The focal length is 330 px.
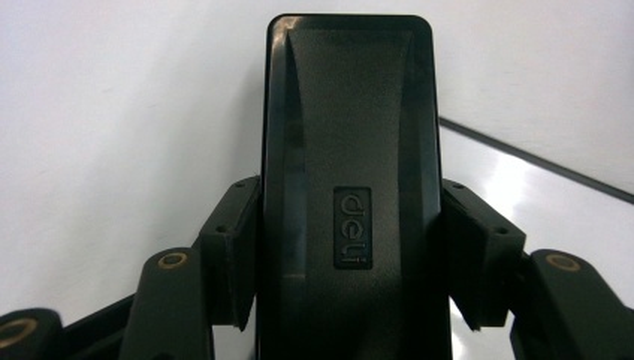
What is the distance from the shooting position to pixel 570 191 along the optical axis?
118 millimetres

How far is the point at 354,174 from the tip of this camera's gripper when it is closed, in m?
0.04

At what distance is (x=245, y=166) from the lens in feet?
0.42

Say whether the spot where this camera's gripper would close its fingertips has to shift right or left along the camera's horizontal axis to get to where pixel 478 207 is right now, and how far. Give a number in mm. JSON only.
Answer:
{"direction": "right", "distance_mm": 28}

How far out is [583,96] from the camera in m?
0.13

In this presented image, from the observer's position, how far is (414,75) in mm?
84

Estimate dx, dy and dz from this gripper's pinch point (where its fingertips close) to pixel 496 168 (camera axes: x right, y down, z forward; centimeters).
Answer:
(5.7, -1.2, 0.7)

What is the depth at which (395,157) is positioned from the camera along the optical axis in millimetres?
81

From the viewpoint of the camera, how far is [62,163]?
132 mm

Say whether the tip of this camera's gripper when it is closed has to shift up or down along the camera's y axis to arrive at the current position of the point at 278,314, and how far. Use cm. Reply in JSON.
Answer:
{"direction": "down", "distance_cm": 2.4}

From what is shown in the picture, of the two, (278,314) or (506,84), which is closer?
(278,314)

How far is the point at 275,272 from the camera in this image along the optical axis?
0.08 meters

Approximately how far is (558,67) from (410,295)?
0.385 feet

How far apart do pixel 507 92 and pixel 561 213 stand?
5.0cm

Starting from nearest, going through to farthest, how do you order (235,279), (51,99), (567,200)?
(235,279) → (567,200) → (51,99)

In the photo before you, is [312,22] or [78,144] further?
[78,144]

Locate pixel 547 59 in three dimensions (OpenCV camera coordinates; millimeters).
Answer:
(94, -49, 131)

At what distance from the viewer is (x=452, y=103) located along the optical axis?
0.425ft

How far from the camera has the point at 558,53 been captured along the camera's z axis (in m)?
0.13

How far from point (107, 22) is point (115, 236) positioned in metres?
0.09

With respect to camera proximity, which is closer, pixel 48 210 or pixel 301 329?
pixel 301 329

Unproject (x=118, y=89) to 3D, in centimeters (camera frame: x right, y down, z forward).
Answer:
(-8.5, -3.9, 13.7)

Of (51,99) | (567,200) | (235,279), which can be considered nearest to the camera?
(235,279)

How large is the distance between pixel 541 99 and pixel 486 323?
101 mm

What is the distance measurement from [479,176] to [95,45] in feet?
0.56

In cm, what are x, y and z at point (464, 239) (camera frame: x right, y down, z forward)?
(3.3, 1.3, 7.3)

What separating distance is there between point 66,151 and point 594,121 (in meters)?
0.21
